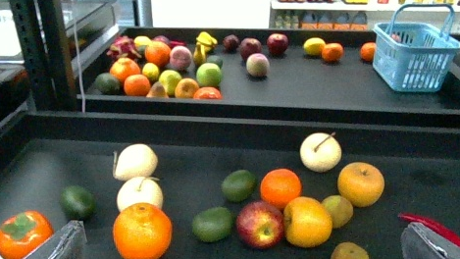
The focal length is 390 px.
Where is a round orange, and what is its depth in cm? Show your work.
Location: (157, 51)
Edge pixels: (146, 47), (169, 58)
Size in pixels = sqrt((169 - 146)^2 + (58 - 47)^2) = 25 px
Real size ≈ 9.4 cm
Depth = focal length * real size / size in pixels = 390 * 9.4 / 25 = 146.6 cm
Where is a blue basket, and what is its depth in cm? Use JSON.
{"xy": [412, 64], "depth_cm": 120.0}
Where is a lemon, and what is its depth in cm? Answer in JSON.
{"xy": [314, 44], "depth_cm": 153.2}
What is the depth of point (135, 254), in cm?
60.2
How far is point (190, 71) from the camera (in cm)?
138.0
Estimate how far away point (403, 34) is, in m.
1.39
